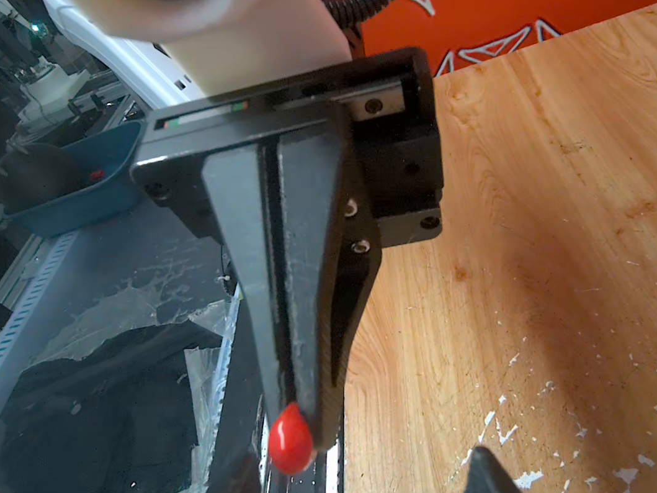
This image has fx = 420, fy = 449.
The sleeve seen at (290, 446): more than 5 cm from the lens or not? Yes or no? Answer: Yes.
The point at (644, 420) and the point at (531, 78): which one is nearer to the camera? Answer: The point at (644, 420).
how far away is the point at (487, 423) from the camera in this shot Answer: Approx. 30.1 cm.
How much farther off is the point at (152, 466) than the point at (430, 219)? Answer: Approx. 22.8 cm.
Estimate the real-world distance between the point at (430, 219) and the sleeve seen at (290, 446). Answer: Approx. 9.8 cm.
